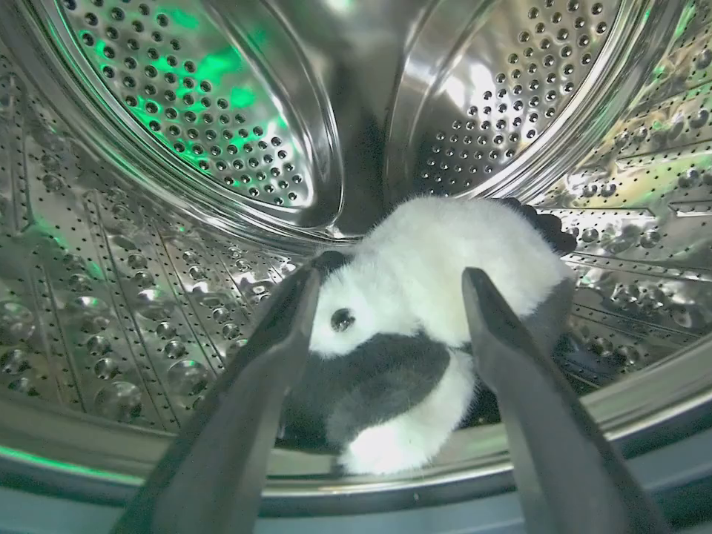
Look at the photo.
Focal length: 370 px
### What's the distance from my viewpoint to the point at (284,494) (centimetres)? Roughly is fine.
About 15 centimetres.

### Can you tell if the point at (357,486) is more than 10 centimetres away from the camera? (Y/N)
Y.

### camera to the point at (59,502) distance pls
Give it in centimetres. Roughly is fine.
About 12 centimetres.

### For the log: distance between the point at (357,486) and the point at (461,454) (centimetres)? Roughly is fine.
About 5 centimetres.

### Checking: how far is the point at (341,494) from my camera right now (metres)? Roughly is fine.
About 0.15 metres.

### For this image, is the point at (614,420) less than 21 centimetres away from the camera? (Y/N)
Y.

